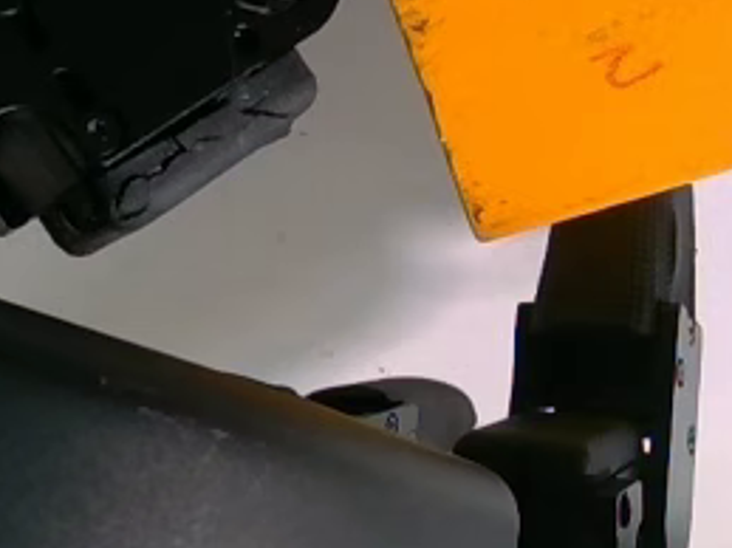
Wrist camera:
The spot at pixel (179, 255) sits 31 centimeters from the camera.
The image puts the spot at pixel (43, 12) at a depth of 8 centimeters.
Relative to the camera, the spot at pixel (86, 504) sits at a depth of 7 centimeters.
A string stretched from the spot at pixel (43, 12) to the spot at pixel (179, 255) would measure 23 centimeters.
